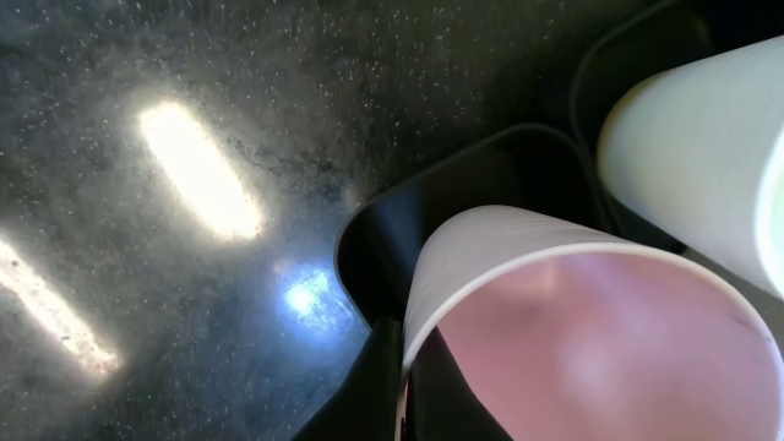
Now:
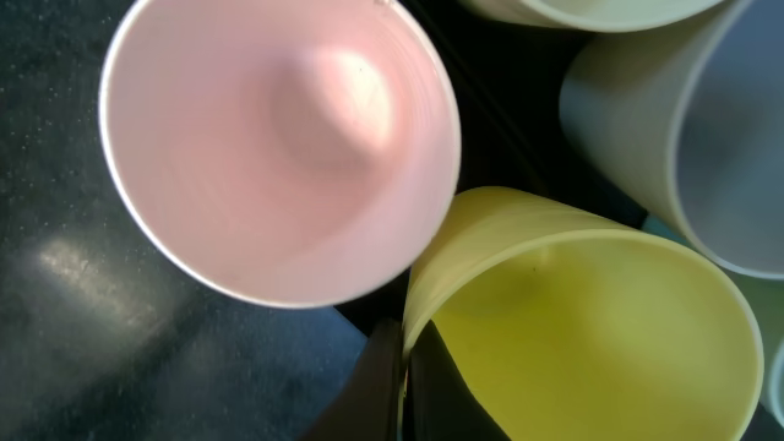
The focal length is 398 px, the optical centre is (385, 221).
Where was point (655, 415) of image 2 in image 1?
out of view
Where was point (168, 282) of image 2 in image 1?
[262, 385]
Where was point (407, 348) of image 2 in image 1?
on the gripper
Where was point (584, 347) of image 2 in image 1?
out of view
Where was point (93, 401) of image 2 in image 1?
out of view
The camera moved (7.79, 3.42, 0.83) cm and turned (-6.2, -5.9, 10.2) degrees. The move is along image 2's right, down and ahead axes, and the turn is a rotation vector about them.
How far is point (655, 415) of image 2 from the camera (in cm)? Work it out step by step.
In image 1: out of view, so can't triangulate
Depth ~ 10.7 cm
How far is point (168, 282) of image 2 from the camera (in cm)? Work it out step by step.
In image 1: (262, 385)
Lens distortion: small
Corrected for the turn = (262, 385) rotated by (6.2, 5.9, -10.2) degrees = (334, 348)
Shift in x = 334 - 168 = 166 px
Pixels from centre = 334 - 385 = -51 px
Depth = (focal length * move right - pixels from centre * move ahead) / shift = (398 * 7.79 - (-51) * 0.83) / 166 = (3100.42 - (-42.33)) / 166 = 3142.75 / 166 = 18.9 cm
